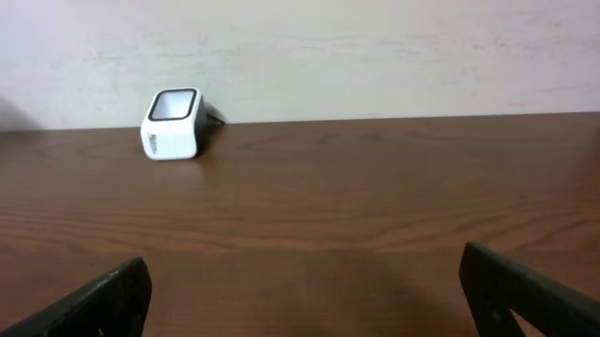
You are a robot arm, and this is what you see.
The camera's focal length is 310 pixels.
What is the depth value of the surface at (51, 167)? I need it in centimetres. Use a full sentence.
The distance from the camera to the surface at (51, 167) is 51.1 centimetres.

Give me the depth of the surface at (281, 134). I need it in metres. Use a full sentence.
The surface at (281, 134) has a depth from the camera of 0.570 metres.

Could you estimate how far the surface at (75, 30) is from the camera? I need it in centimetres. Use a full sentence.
The range from the camera to the surface at (75, 30) is 54.6 centimetres.

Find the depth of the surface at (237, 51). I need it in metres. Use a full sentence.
Looking through the camera, the surface at (237, 51) is about 0.548 metres away.

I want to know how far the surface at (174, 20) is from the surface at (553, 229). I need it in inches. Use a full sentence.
The segment joining the surface at (174, 20) and the surface at (553, 229) has a length of 24.5 inches.

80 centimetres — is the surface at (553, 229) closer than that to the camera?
Yes.

